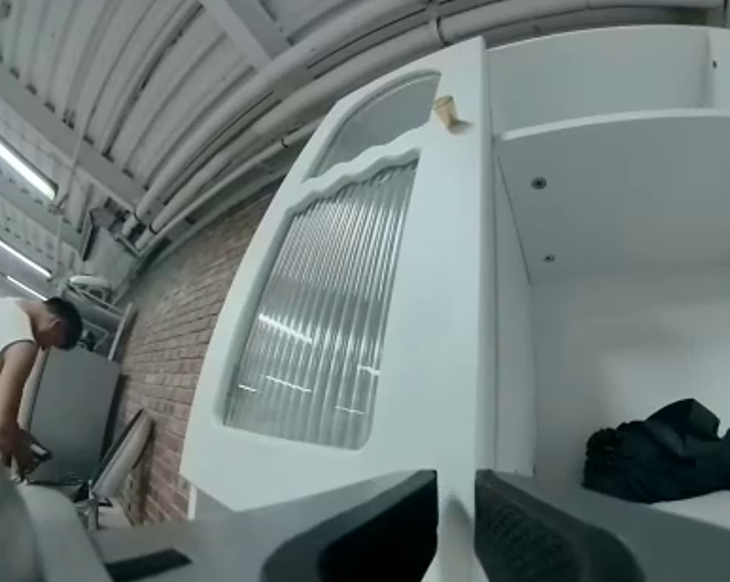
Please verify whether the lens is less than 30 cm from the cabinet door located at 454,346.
Yes
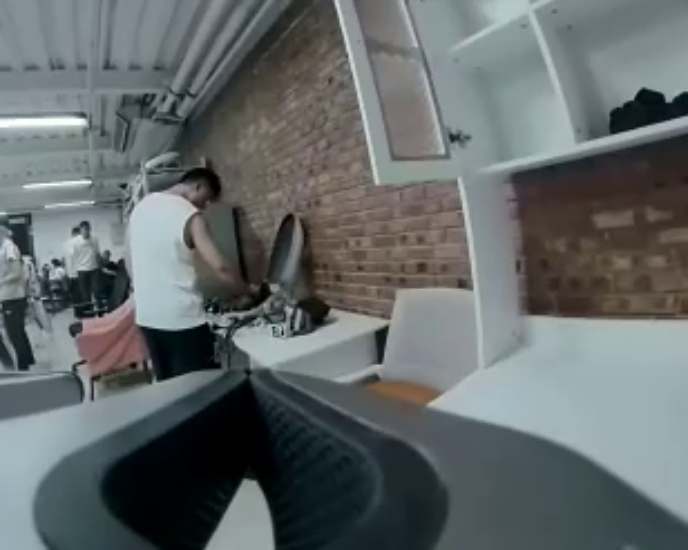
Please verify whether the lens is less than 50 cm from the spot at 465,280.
No
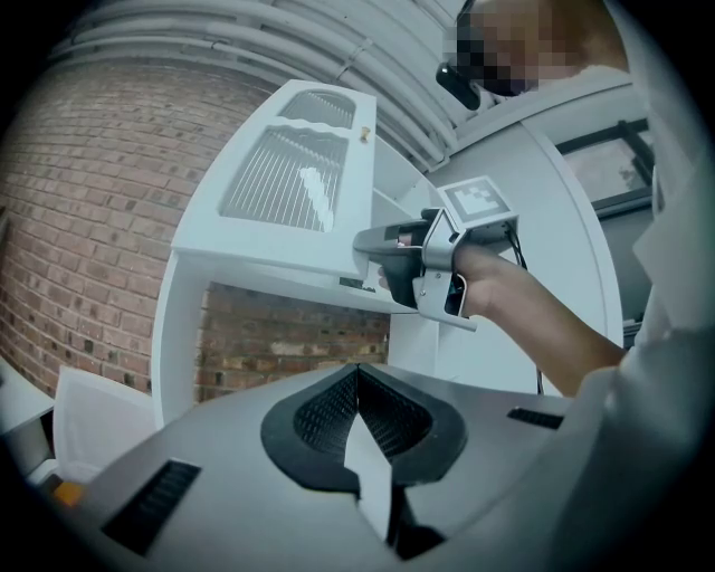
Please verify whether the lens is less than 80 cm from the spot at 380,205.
Yes
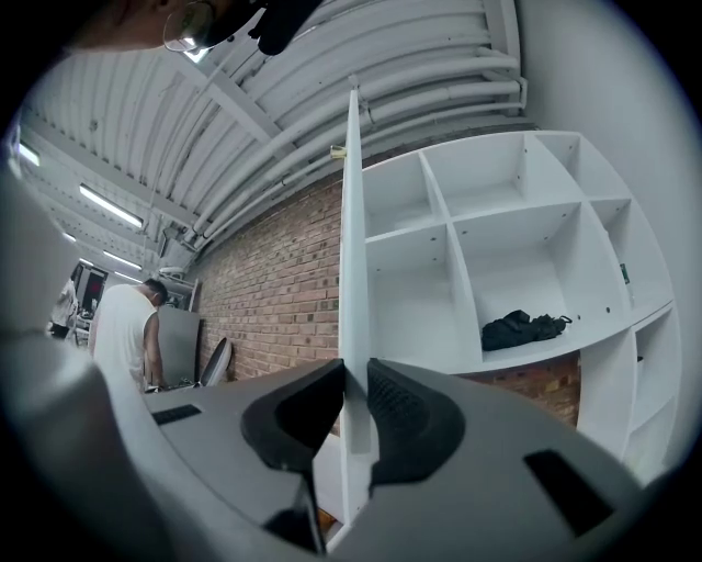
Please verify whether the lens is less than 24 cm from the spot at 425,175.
No
